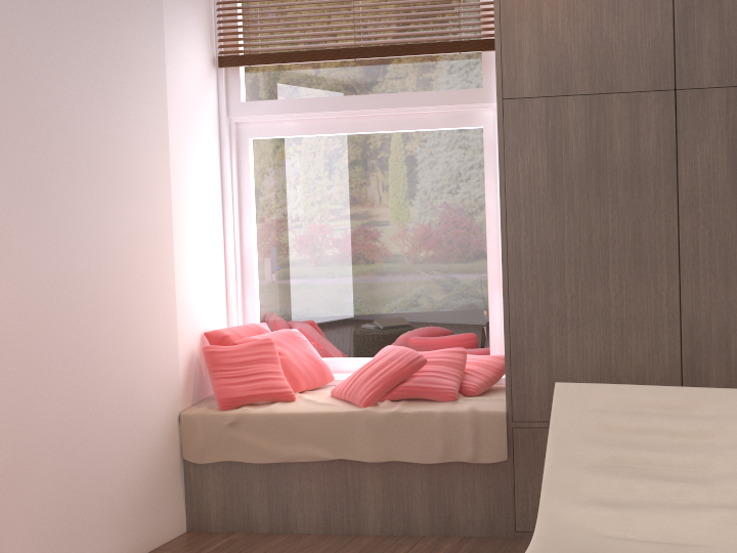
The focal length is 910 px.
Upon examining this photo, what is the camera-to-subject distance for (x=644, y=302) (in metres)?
3.57

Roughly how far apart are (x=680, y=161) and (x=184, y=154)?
2.13 metres

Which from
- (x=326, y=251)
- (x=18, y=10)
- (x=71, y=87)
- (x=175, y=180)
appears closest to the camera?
(x=18, y=10)

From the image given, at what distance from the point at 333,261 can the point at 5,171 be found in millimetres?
1794

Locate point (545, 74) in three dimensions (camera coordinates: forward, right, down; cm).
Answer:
(360, 71, -81)

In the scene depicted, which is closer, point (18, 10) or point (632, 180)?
point (18, 10)

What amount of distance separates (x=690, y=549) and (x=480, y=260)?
2.05m

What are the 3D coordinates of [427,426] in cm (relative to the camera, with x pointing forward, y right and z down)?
(376, 24, 62)

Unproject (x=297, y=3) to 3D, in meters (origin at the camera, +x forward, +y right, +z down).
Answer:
(4.38, -0.34, -1.31)

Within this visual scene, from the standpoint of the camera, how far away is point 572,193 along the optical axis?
11.8ft

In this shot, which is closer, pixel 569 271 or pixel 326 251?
pixel 569 271

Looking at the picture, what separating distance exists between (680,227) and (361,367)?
5.01 ft

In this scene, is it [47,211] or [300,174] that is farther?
[300,174]

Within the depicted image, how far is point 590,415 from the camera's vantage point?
114 inches

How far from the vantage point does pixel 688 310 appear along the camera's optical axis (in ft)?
11.6

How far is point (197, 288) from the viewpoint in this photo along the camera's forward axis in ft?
13.8

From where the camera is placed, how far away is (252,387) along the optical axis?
403cm

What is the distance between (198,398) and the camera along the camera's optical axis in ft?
13.7

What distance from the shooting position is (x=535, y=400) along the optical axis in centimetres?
368

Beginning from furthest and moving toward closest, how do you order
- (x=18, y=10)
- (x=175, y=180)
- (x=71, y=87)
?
1. (x=175, y=180)
2. (x=71, y=87)
3. (x=18, y=10)

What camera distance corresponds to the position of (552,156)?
11.8 feet

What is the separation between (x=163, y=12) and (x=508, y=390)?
216 cm

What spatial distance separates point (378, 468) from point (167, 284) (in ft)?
3.90
